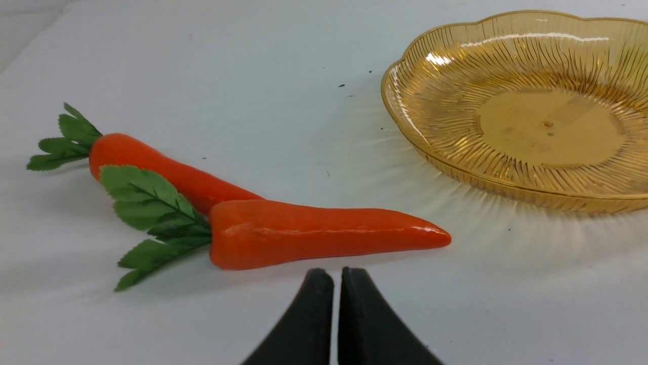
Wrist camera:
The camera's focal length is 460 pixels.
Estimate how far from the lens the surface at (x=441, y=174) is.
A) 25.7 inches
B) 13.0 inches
B
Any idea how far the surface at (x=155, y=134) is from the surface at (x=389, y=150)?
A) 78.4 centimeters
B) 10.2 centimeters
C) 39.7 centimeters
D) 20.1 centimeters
D
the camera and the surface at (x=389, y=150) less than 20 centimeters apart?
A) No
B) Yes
A
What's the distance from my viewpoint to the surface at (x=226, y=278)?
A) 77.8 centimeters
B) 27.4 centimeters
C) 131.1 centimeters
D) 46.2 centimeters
B
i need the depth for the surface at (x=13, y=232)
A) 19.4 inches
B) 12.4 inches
B
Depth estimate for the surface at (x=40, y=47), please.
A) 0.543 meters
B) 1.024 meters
A
